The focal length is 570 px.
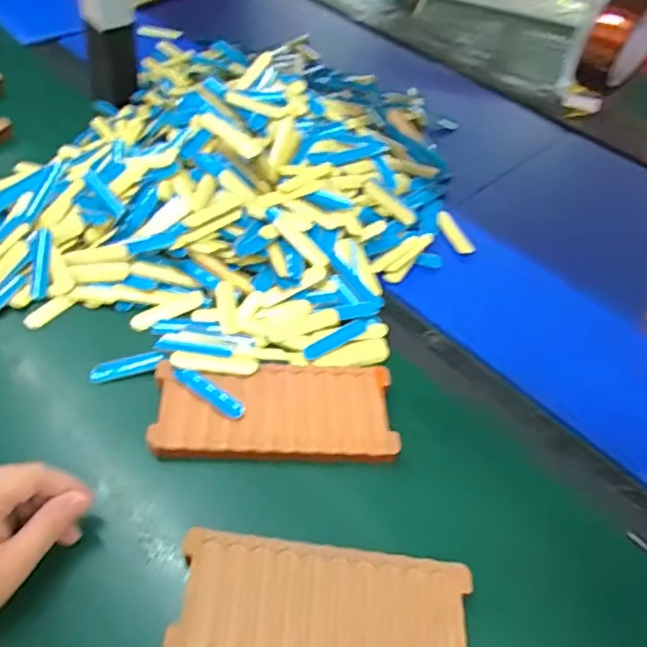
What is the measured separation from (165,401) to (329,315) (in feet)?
0.51

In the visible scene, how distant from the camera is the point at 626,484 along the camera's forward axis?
41.5cm

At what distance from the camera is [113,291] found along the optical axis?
461 mm

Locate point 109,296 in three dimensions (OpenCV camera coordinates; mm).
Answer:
(-180, -22, 458)

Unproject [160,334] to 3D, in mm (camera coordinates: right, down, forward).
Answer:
(-133, 9, 445)

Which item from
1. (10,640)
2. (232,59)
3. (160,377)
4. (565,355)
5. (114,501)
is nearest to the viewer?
(10,640)

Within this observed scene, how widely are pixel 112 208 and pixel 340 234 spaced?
204 millimetres

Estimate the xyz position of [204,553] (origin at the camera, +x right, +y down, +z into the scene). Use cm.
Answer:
(-7.3, 14.0, 33.2)

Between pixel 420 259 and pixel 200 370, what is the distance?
23.8cm

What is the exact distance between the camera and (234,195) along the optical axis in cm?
51.5

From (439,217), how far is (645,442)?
27.0 centimetres

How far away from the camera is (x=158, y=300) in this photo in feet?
1.53

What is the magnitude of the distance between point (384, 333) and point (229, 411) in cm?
14.9

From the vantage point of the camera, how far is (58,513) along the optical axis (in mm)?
308

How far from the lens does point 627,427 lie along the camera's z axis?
458 millimetres

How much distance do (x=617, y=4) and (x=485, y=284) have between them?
242mm

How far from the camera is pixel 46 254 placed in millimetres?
462

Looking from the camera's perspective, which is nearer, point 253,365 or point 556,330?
point 253,365

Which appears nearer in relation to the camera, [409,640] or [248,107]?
[409,640]

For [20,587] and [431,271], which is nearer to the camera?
[20,587]

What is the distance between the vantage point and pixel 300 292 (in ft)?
1.56

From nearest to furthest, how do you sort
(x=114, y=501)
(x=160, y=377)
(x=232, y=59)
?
(x=114, y=501)
(x=160, y=377)
(x=232, y=59)

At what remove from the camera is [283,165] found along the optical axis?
54.3 cm
